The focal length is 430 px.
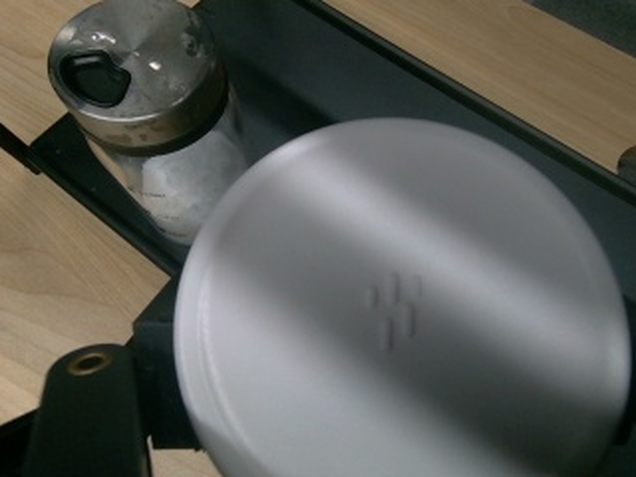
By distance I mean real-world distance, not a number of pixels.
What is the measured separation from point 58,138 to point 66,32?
0.139 metres

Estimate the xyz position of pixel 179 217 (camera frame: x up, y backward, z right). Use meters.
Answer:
(0.009, -0.195, -0.061)

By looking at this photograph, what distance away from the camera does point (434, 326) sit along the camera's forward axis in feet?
0.227

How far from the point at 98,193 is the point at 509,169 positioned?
0.234 meters

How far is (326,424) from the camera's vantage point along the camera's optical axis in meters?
0.064

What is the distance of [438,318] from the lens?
0.070m

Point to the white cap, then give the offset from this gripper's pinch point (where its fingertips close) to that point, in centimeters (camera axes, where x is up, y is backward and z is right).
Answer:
(404, 307), offset (-0.5, 4.1, 0.1)

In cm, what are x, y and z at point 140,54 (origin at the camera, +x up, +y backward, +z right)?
(6.0, -14.3, -5.8)

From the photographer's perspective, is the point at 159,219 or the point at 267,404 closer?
the point at 267,404

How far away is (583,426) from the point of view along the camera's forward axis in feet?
0.203

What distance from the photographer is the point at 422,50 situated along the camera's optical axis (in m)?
0.296

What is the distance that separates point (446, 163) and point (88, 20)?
0.439ft

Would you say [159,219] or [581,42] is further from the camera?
[581,42]

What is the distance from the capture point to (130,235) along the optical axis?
0.782 ft

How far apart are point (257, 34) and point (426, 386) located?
0.287m

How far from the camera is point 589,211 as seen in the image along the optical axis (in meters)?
0.250

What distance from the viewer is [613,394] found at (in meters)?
0.064

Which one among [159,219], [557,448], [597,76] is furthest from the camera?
[597,76]
